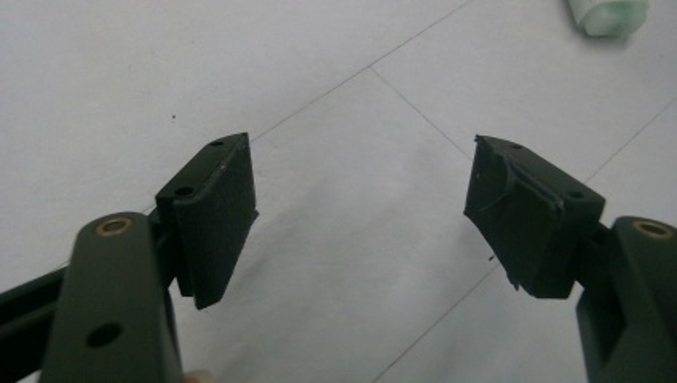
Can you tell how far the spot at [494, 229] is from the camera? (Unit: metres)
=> 0.095
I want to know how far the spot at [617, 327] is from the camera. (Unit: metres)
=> 0.063
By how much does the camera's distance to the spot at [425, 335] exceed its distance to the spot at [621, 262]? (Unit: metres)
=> 0.042
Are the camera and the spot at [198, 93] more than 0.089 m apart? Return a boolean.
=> True
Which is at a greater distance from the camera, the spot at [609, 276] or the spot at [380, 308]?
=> spot at [380, 308]
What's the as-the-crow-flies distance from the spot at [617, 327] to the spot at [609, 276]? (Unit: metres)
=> 0.009
